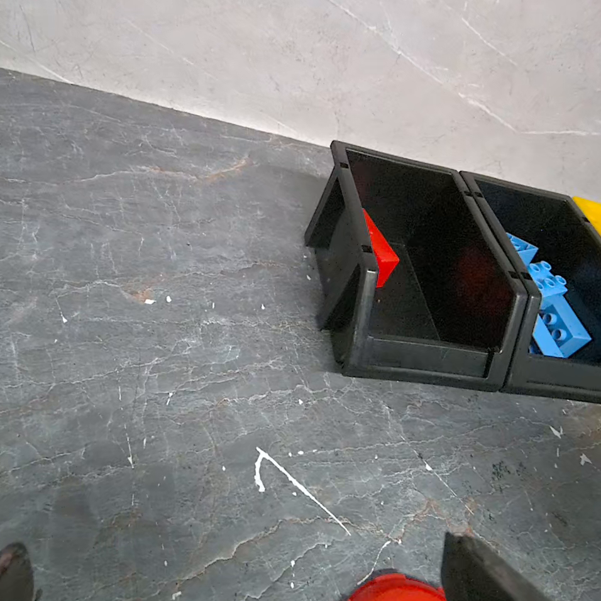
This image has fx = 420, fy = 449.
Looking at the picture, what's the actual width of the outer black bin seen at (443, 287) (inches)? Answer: My estimate is 6.5 inches.
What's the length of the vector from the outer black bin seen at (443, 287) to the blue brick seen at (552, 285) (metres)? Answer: roughly 0.081 metres
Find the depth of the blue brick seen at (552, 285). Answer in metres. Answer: Estimated at 0.337 metres.
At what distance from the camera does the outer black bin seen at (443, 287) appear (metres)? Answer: About 0.359 metres from the camera.
